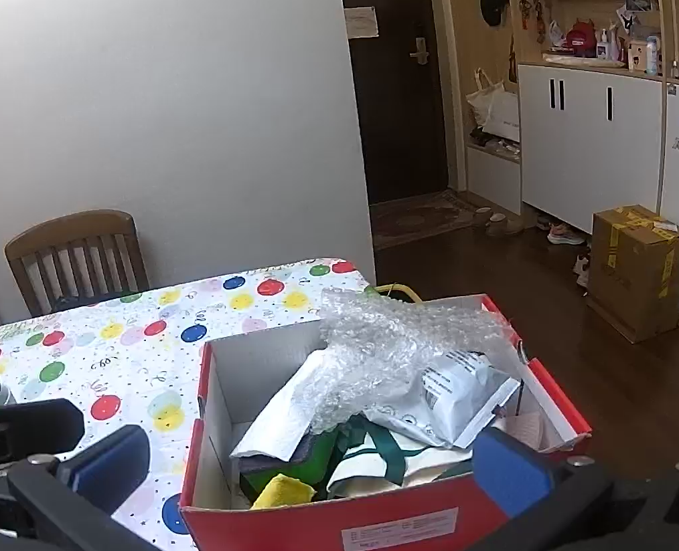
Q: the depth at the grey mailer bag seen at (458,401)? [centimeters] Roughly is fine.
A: Roughly 32 cm.
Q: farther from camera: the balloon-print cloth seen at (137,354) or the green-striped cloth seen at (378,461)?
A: The balloon-print cloth is deeper.
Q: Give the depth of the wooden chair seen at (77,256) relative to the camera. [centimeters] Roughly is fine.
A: Roughly 137 cm from the viewpoint.
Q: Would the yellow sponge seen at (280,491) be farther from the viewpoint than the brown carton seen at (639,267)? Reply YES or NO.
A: NO
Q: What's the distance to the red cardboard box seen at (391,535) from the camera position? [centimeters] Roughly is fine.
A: Maybe 30 cm.
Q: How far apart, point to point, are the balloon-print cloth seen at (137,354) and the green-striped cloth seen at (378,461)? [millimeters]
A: About 438 mm apart.
